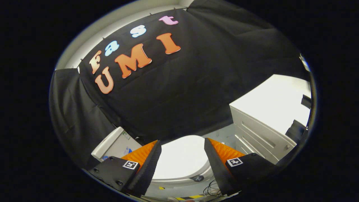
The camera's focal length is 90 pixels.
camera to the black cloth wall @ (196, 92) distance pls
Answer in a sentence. The camera sees the black cloth wall @ (196, 92) at a depth of 980 millimetres.
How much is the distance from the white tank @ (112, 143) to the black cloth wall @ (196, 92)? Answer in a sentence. Measured in 3D, the distance from the white tank @ (112, 143) to the black cloth wall @ (196, 92) is 935 millimetres.
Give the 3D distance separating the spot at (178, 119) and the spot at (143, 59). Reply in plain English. Straight-line distance, the spot at (178, 119) to the spot at (143, 59): 904 millimetres.
